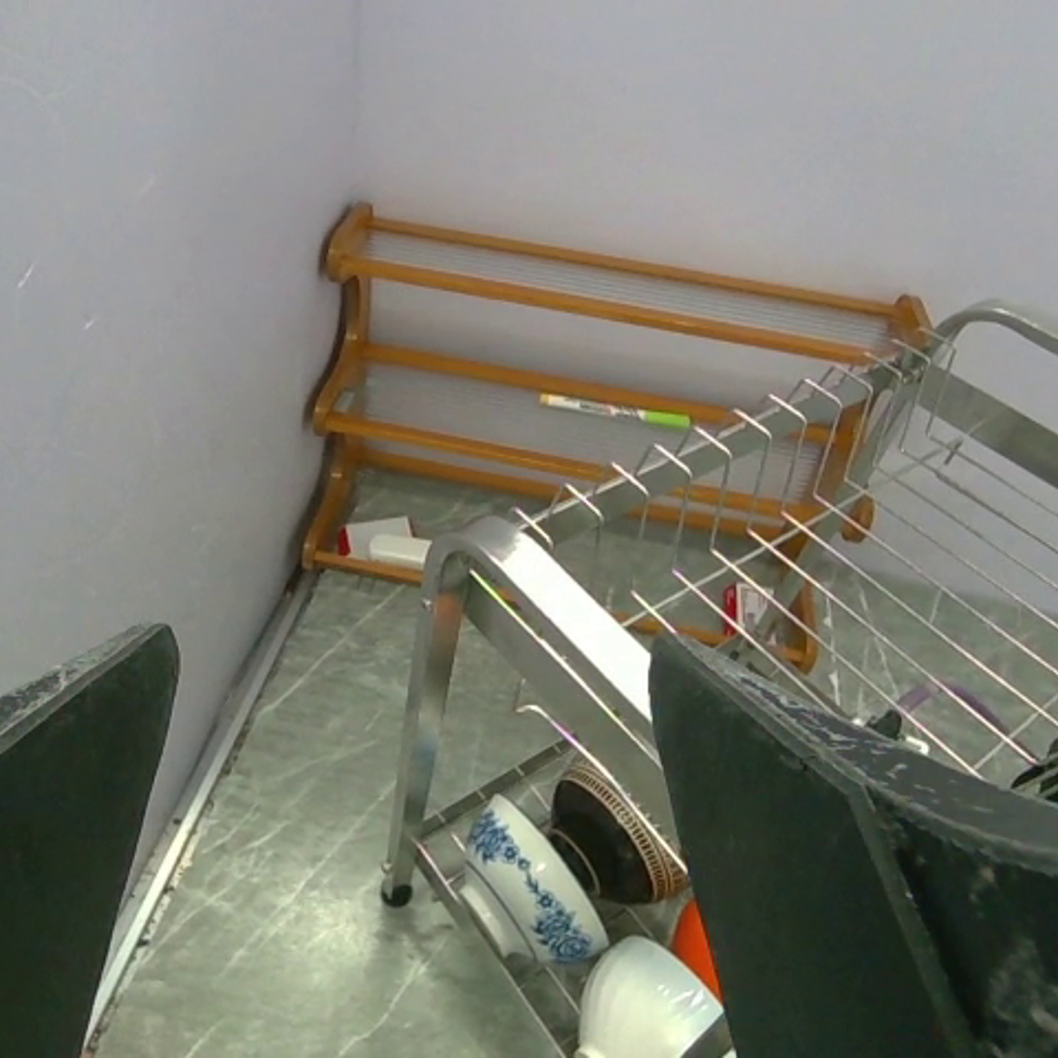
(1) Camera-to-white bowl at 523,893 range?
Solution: roughly 0.517 meters
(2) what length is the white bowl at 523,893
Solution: roughly 0.099 meters
